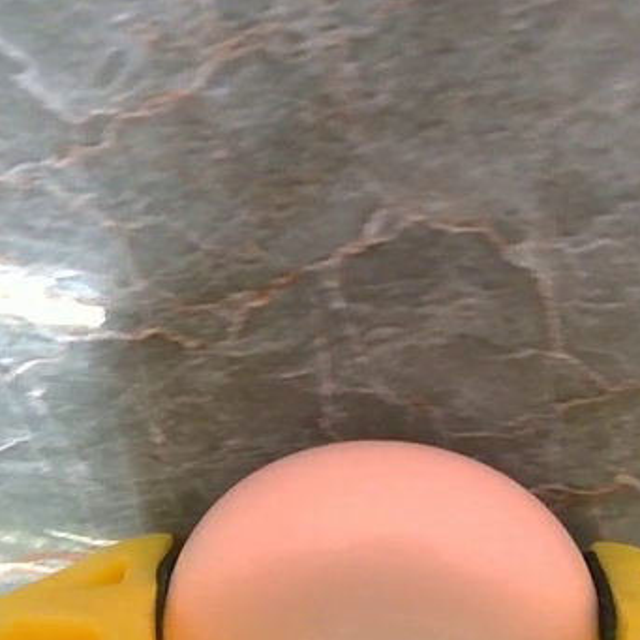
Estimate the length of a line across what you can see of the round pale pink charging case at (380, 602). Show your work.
True span: about 4.5 cm
Edges: (167, 602), (595, 602)
Span in pixels = 595 - 167 = 428 px
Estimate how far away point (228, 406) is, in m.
0.084
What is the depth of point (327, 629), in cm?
6.9
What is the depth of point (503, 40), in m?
0.066
